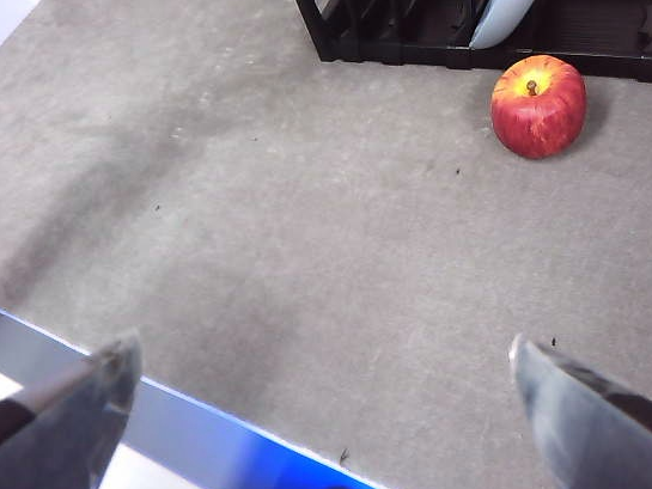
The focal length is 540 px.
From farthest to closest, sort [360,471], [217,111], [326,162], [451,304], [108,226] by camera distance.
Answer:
1. [217,111]
2. [108,226]
3. [326,162]
4. [451,304]
5. [360,471]

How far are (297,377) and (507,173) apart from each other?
0.24 metres

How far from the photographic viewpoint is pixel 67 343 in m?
0.50

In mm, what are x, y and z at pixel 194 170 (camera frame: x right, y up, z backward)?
(-137, 78, -565)

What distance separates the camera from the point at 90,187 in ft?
1.98

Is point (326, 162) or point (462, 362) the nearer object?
point (462, 362)

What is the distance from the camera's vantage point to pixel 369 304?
0.42 metres

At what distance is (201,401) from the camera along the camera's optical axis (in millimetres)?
427

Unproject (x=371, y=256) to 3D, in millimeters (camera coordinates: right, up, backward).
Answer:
(38, -10, -443)

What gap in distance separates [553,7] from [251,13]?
0.35 m

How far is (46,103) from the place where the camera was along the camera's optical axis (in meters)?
0.72

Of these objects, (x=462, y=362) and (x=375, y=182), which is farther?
(x=375, y=182)

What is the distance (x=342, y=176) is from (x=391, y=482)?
26.2 cm

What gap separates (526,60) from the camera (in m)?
0.41

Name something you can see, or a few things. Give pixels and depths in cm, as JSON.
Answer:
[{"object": "blue plate", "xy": [513, 1], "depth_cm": 39.6}, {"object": "apple", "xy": [537, 104], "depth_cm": 39.0}]

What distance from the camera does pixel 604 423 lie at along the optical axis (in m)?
0.10

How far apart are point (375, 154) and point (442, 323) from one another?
0.582 feet

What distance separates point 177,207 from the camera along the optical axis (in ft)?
1.79
